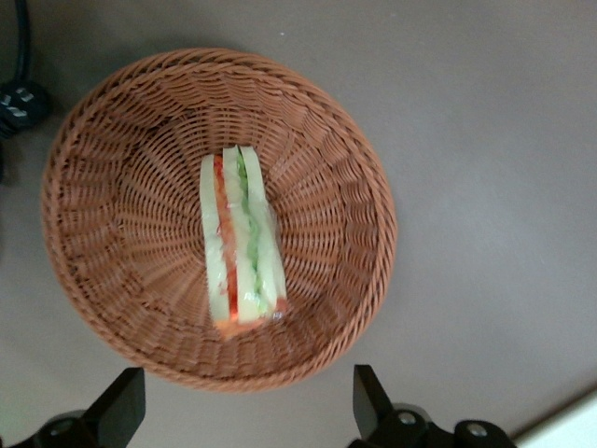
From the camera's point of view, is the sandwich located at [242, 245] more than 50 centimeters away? No
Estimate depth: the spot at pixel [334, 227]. About 33.0 centimeters
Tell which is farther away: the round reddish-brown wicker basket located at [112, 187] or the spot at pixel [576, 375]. The spot at pixel [576, 375]
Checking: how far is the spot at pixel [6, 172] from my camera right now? About 33.2 centimeters
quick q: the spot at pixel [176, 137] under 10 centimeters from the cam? No
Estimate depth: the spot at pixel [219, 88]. About 27.9 centimeters
